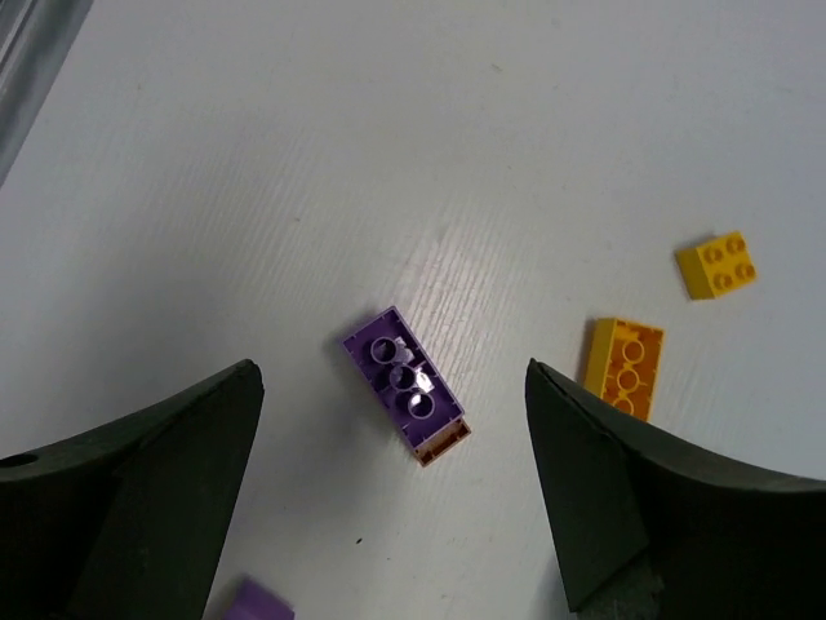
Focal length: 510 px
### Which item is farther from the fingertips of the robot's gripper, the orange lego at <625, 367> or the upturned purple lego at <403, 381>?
The orange lego

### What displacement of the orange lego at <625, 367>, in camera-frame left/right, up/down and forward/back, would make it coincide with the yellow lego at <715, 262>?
Right by 5.7 cm / up by 5.9 cm / forward by 1.1 cm

